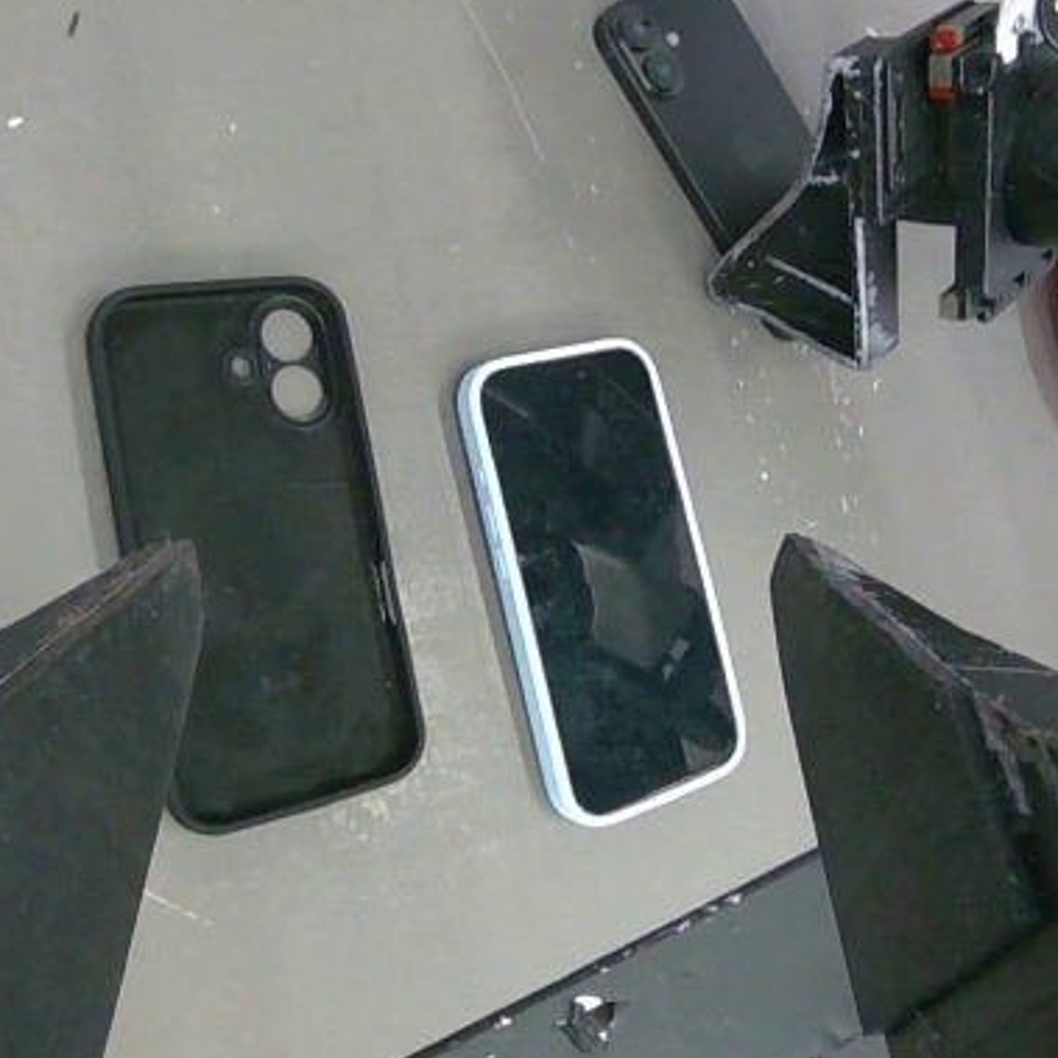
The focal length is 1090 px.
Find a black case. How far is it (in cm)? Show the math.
Pixel: (302, 713)
Edges: (205, 287), (303, 808)
Apparent size = √((303 - 205)² + (808 - 287)²) = 530 px
Actual size ≈ 15.3 cm
Depth = focal length · actual size / apparent size = 1090 · 15.3 / 530 = 31.5 cm
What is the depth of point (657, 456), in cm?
37.4
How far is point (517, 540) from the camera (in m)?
0.344
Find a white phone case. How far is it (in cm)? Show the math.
Pixel: (481, 467)
Edges: (547, 349), (658, 805)
Apparent size = √((658 - 547)² + (805 - 349)²) = 469 px
Actual size ≈ 15.2 cm
Depth = focal length · actual size / apparent size = 1090 · 15.2 / 469 = 35.3 cm
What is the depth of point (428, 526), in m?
0.343
